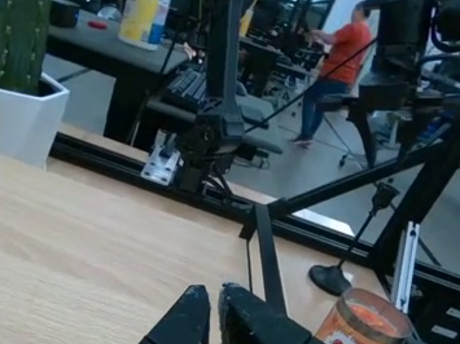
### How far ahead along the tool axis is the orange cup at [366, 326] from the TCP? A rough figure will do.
10 in ahead.

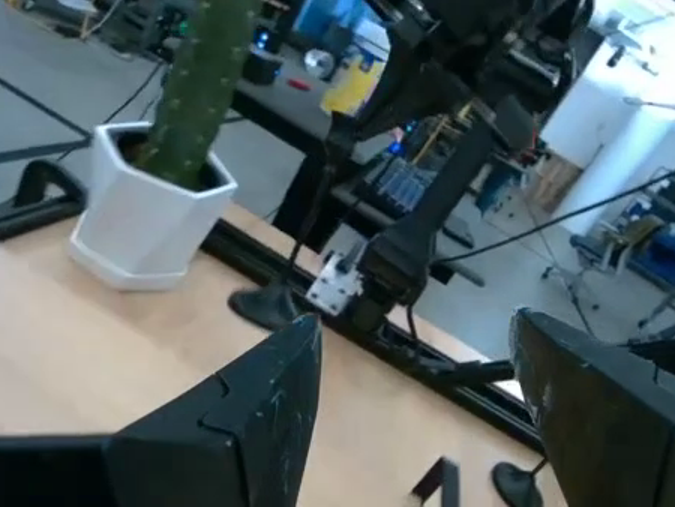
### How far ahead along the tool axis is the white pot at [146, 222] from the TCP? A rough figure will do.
14 in ahead.

